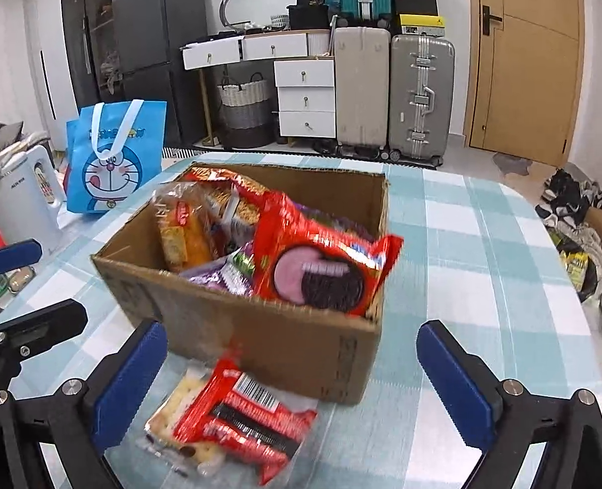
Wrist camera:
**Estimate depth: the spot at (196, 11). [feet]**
6.0 feet

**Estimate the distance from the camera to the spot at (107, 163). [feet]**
1.9 feet

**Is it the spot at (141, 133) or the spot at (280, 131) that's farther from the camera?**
the spot at (280, 131)

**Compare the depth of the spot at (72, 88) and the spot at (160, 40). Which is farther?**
the spot at (72, 88)

